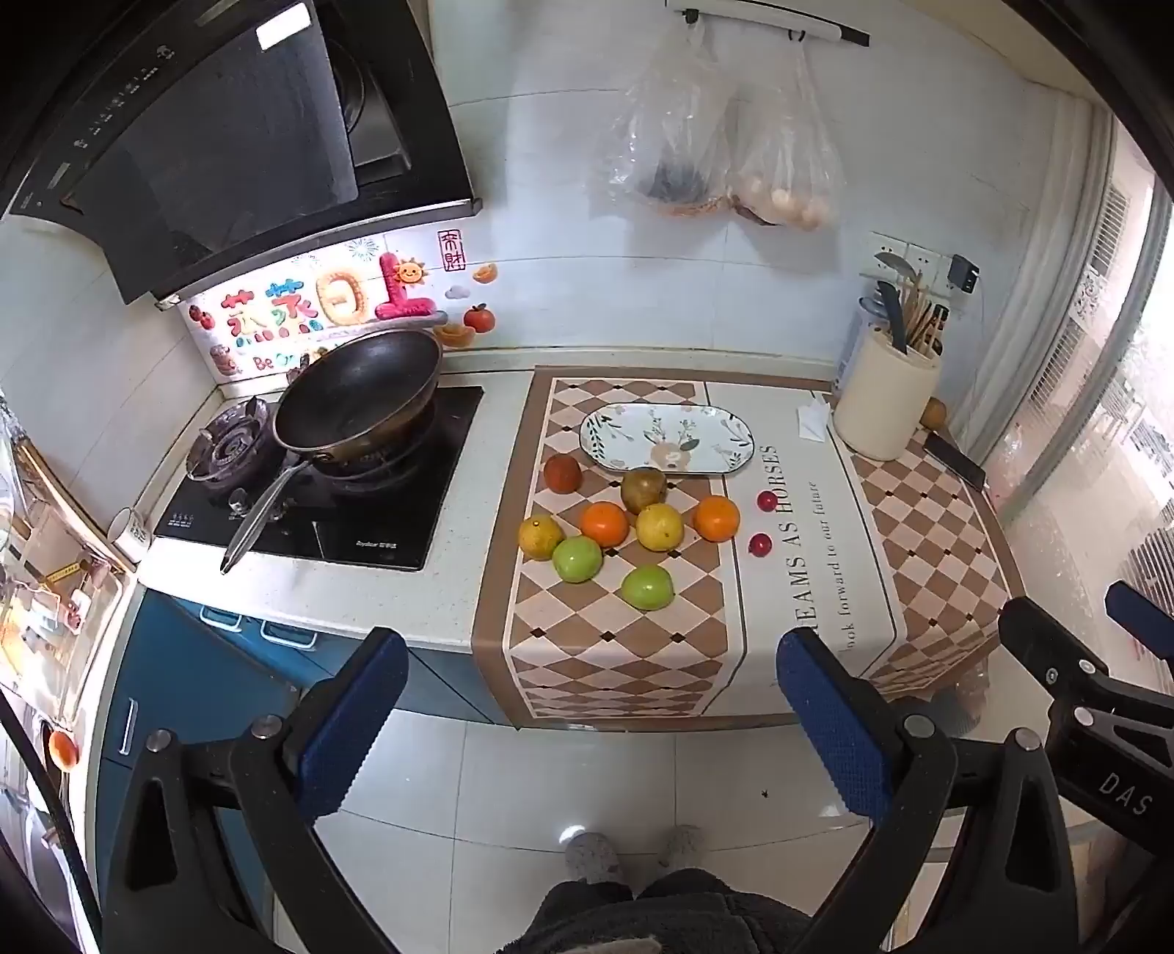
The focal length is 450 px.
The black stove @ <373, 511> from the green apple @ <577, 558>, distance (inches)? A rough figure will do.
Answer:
14 in.
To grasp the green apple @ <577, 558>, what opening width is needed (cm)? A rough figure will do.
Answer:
6 cm.
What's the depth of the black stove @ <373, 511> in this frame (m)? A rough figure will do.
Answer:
0.65 m.
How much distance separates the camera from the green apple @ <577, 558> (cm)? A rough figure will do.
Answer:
54 cm.
